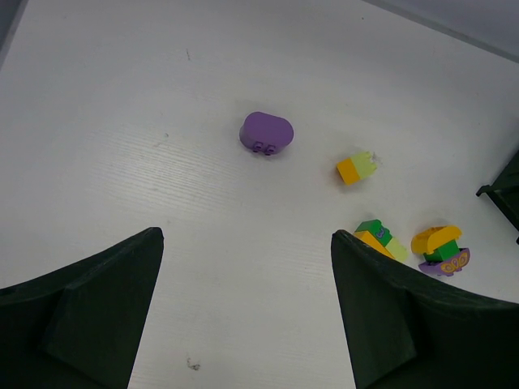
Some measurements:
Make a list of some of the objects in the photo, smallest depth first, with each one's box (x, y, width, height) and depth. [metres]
purple toy block: [239, 112, 55, 44]; 0.382 m
orange and green block: [337, 152, 40, 33]; 0.396 m
purple toy block: [418, 248, 52, 28]; 0.411 m
orange green purple block: [411, 225, 59, 51]; 0.414 m
black metal object: [476, 153, 43, 77]; 0.462 m

